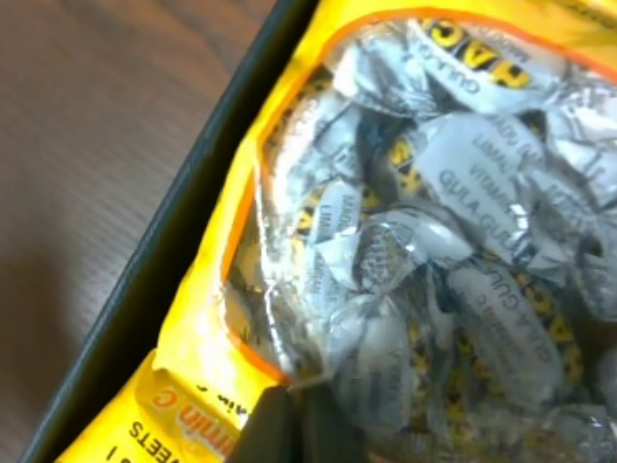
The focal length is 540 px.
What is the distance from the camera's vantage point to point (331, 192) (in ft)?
0.281

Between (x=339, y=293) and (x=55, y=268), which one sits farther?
(x=55, y=268)

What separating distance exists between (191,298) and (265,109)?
3.4 centimetres

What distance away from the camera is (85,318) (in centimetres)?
18.3

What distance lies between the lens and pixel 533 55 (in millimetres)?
80

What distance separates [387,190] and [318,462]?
4.3 cm

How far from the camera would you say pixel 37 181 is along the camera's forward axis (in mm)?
181

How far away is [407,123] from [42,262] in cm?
14.9

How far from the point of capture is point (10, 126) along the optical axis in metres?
0.181

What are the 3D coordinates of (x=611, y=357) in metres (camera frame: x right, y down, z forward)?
(0.048, 0.020, 0.087)

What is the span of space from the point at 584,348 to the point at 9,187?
7.09 inches

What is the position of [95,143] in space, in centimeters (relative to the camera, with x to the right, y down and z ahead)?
(-7.1, -3.0, 17.7)

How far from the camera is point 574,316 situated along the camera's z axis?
0.087m

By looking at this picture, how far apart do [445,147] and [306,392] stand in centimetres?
4.4

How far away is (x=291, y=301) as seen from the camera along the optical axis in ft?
0.283

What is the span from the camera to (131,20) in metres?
0.171

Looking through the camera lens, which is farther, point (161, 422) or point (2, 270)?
point (2, 270)

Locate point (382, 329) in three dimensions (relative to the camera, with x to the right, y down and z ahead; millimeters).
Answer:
(12, 15, 85)

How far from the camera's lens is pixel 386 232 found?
0.086 metres

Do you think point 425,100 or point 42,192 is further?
point 42,192

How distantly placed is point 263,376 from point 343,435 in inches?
0.72
